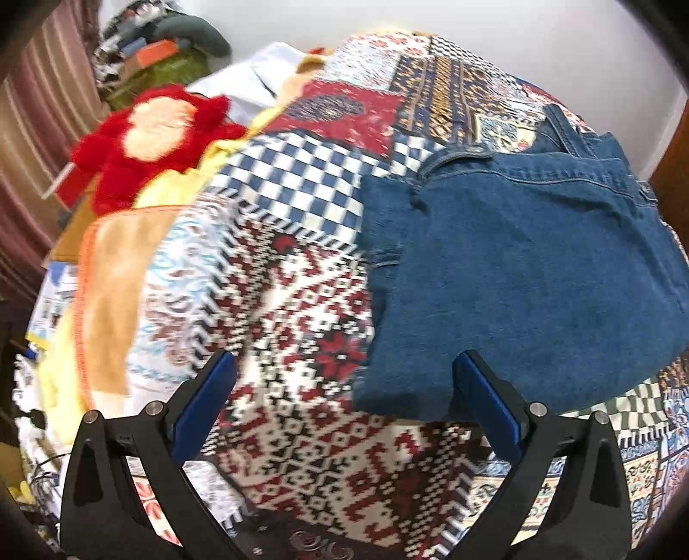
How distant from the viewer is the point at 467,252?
16.6 centimetres

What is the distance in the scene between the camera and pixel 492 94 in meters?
0.355

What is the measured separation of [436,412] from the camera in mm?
116

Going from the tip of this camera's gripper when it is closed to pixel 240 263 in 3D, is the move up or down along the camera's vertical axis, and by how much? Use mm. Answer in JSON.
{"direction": "up", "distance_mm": 45}

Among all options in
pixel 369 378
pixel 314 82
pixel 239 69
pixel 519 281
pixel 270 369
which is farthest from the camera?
pixel 239 69

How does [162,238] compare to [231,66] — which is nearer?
[162,238]

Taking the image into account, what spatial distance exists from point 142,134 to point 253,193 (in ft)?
0.864

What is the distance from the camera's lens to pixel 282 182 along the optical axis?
218 millimetres

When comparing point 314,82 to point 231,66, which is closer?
point 314,82

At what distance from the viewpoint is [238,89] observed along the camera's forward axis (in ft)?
1.530

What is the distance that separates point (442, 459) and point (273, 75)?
2.669 ft

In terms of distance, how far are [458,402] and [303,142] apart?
0.806ft

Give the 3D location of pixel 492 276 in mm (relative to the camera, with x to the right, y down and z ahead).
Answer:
(96, -1, 152)

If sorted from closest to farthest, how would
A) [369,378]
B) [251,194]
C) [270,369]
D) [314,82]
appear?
[369,378], [270,369], [251,194], [314,82]

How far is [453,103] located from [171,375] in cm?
43.2

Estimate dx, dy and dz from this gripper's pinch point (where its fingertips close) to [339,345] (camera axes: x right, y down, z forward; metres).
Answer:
(-0.003, 0.013, 0.051)

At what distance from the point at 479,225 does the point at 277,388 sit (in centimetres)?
18.7

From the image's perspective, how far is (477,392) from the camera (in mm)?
85

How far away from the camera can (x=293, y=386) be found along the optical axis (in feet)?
0.545

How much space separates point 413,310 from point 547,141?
0.823 feet

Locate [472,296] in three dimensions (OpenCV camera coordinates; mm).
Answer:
(78, 11, 147)

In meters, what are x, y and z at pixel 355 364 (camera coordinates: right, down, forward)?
(0.008, 0.060, 0.176)

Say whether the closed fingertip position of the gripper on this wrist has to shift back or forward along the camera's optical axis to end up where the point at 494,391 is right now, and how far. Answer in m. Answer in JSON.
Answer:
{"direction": "back", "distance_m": 0.056}

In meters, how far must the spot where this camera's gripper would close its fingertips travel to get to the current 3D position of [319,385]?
0.056

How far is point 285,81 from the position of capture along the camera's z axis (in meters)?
0.366

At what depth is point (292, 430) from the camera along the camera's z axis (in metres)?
0.153

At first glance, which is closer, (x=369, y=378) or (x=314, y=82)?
(x=369, y=378)
